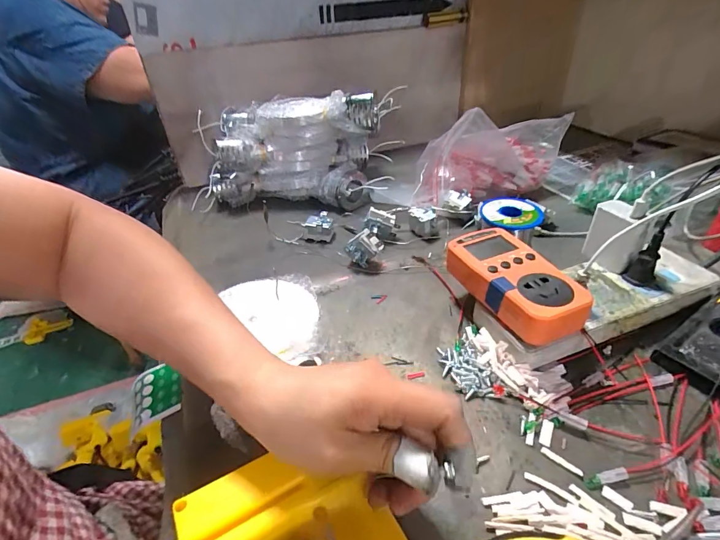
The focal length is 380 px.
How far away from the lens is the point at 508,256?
345 millimetres

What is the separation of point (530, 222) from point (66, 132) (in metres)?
1.003

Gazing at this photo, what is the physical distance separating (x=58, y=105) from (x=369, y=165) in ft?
2.365

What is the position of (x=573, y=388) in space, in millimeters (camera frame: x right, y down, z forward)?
(172, 95, 307)

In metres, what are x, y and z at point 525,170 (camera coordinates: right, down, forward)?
(0.237, -0.143, 0.546)

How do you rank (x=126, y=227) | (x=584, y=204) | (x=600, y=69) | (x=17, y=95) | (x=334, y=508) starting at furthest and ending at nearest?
(x=17, y=95) → (x=600, y=69) → (x=584, y=204) → (x=126, y=227) → (x=334, y=508)

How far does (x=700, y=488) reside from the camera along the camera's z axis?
243 mm

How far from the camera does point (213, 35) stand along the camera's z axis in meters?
0.569

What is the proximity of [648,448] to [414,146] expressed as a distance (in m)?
0.624

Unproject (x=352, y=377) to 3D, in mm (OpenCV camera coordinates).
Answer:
(-4, 57, 200)

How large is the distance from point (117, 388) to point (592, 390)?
1357 mm

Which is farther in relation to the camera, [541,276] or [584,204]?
[584,204]

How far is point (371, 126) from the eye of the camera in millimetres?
567

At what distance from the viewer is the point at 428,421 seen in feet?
0.621

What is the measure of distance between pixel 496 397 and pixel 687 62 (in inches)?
28.61

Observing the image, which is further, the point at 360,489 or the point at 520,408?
the point at 520,408

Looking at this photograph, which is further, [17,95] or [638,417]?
[17,95]

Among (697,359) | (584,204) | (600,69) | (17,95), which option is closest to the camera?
(697,359)

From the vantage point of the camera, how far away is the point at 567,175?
62.4cm

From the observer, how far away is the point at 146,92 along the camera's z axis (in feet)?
2.808

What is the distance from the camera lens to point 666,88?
0.691 meters

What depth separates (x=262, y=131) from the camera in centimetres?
56.7

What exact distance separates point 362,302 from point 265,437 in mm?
222
